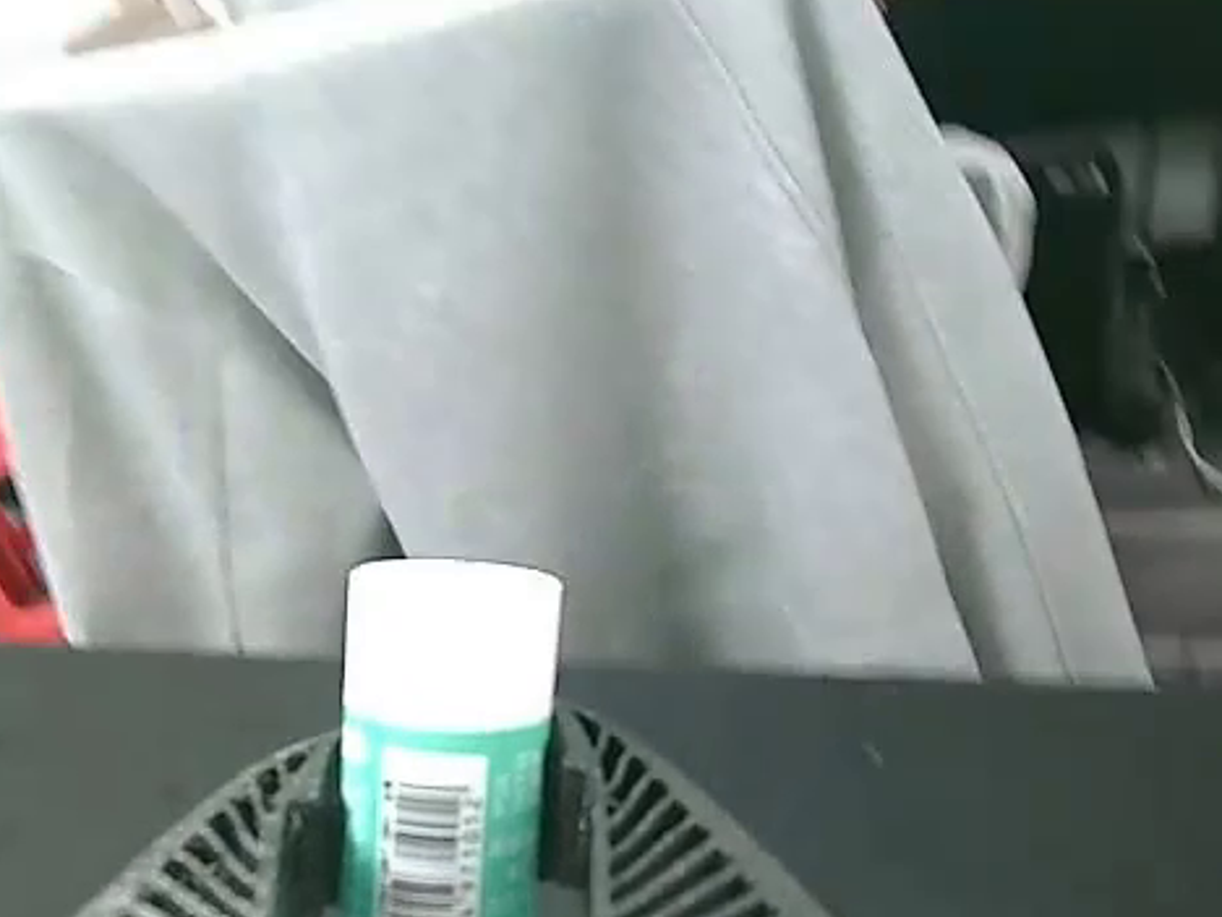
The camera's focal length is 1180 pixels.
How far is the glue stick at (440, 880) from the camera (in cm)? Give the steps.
Real size ≈ 2.1 cm
Edge pixels: (343, 874), (536, 887)
Apparent size = sqrt((536 - 343)^2 + (887 - 874)^2) = 193 px
Distance = focal length * real size / apparent size = 1180 * 2.1 / 193 = 12.8 cm
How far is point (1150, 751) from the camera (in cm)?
38.9
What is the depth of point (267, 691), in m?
0.55
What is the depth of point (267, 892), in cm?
10.5
